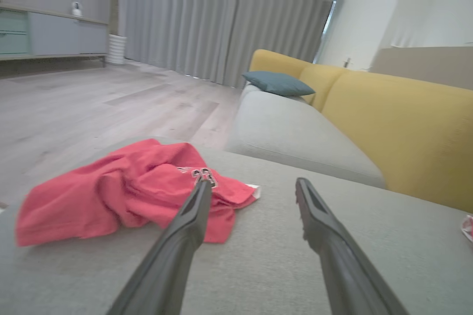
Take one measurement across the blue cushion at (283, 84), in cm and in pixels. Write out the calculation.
Real span ≈ 63.4 cm
Endpoints: (243, 74), (314, 93)
Span in the image = sqrt((314 - 243)^2 + (93 - 74)^2) = 73 px
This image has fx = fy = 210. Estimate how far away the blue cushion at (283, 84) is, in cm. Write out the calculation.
Distance from the camera = focal length * real span / span in the image = 210 * 63.4 / 73 = 182.4 cm
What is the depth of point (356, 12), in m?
2.231
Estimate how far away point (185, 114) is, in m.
1.794
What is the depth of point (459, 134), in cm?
59.5
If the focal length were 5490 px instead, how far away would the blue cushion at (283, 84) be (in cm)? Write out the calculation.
Distance from the camera = focal length * real span / span in the image = 5490 * 63.4 / 73 = 4768.0 cm
